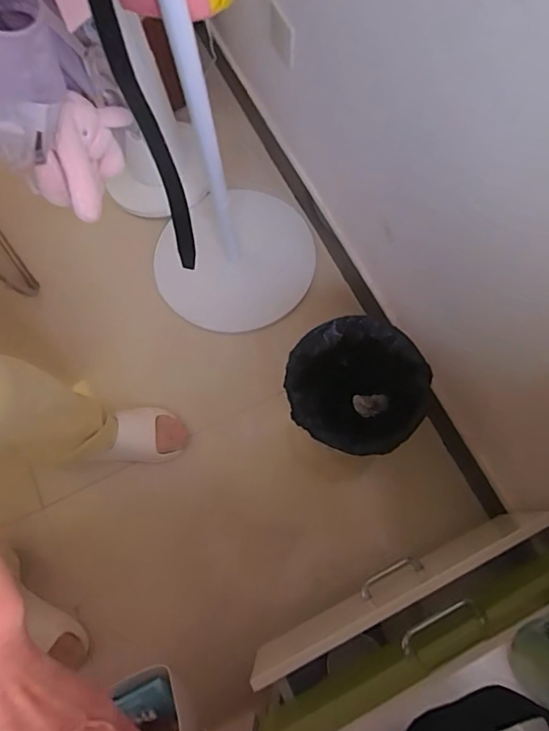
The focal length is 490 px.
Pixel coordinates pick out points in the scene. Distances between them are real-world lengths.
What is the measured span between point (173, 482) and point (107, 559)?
1.213 ft

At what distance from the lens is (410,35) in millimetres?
744

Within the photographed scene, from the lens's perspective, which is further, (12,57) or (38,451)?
(38,451)

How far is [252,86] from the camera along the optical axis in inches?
44.18

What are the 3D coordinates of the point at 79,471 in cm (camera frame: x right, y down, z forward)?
(-40.7, 22.2, 101.5)

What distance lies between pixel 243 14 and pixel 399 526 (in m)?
1.524

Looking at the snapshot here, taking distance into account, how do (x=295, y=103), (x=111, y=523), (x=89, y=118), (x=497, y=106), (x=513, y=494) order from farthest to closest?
(x=111, y=523) > (x=295, y=103) > (x=513, y=494) > (x=497, y=106) > (x=89, y=118)

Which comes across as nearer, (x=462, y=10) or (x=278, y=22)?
(x=462, y=10)

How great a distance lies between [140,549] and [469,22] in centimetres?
179.0

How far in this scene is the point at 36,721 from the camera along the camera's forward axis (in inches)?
9.18

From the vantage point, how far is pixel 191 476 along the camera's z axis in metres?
2.004

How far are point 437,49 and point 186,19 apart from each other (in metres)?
0.391

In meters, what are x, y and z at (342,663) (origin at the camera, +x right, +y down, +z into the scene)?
(0.101, 0.443, 0.723)

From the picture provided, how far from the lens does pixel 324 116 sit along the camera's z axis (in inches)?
38.12

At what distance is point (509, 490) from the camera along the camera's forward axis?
0.897 metres

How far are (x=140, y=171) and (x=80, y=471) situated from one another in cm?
73.1

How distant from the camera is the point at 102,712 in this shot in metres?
0.255

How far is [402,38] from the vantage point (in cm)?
75.4

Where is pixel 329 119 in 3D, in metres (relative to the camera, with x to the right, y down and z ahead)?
(0.110, -0.489, 0.965)

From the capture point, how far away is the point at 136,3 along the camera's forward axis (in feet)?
1.935

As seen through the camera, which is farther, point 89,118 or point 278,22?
point 278,22

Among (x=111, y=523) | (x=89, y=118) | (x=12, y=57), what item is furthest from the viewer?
(x=111, y=523)

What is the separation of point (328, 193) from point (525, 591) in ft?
2.736
